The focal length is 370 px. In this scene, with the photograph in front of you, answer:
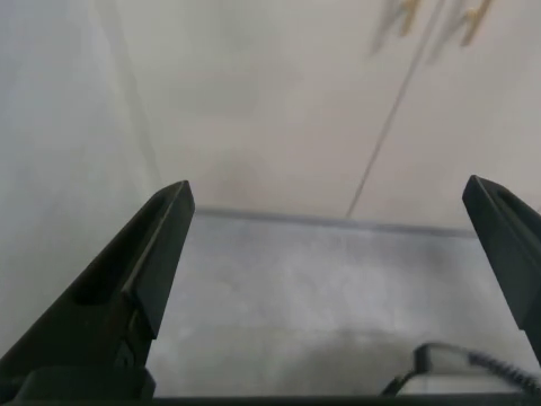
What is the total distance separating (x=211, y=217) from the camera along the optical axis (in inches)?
34.03

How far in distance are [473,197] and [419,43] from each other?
396 millimetres

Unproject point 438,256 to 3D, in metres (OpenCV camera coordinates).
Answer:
(0.414, 0.132, 0.873)

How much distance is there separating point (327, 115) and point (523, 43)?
26.8 cm

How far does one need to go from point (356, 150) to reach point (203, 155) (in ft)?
0.838

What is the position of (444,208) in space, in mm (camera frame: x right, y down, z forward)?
(363, 10, 741)

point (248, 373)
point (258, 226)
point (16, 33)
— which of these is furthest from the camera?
point (258, 226)

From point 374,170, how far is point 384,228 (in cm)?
29.0

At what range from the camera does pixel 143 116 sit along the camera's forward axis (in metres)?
0.572

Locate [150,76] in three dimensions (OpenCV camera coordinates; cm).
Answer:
(-16.1, -17.1, 51.3)

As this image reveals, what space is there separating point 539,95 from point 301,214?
45.5 cm

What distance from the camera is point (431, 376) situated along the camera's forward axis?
1.686 ft

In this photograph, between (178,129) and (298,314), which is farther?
(298,314)

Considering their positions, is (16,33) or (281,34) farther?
(281,34)

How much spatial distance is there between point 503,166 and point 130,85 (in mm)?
628

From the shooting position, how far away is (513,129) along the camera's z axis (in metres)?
0.556

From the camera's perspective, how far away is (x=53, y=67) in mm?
407

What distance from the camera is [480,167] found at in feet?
2.074

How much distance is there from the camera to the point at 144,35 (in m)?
0.467

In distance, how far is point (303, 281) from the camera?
81.0cm

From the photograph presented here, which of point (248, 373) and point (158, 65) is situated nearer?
point (158, 65)

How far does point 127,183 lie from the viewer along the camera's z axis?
63.5 centimetres

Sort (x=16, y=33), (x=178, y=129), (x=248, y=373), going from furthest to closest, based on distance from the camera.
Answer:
(x=248, y=373) > (x=178, y=129) > (x=16, y=33)
